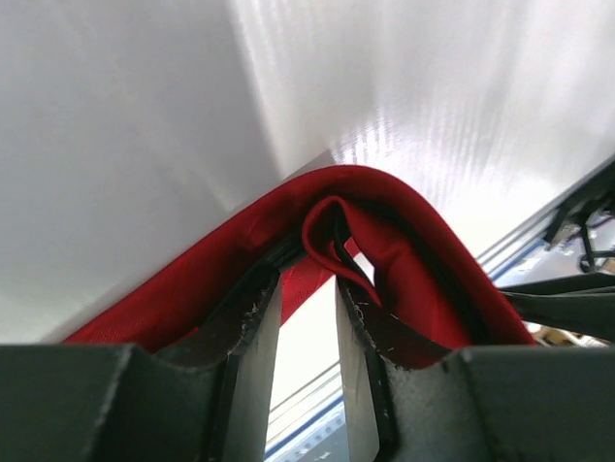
Of point (223, 194) and point (464, 58), is the latter farther from the camera? True or false?
True.
distance point (223, 194) and point (92, 263)
(in cm) A rough figure will do. Tell me briefly.
About 4 cm.
what is distance of point (418, 113) to the camera
(in cm) A rough figure will do. Tell me briefly.
The camera is 14 cm from point (418, 113).
What's the depth of point (92, 263) in this frame? (in cm) A rough figure will do. Tell me briefly.
Its depth is about 10 cm.
Can you estimate how far point (557, 134) is from point (426, 127)? (in cm) A rough figure will do. Tell me briefly.
About 14 cm apart.
Looking at this photo, would you say point (557, 241) is nearer to the camera than point (557, 134)? True or false?
False.
Could you tell me how far apart point (557, 241) and point (464, 58) really are? (in cm) A rough figure will do. Tell me briefly.
It comes to 30 cm.
For this image, determine the depth of point (426, 127). (in cm) A rough figure will do. Tell me briefly.
It's about 15 cm away.
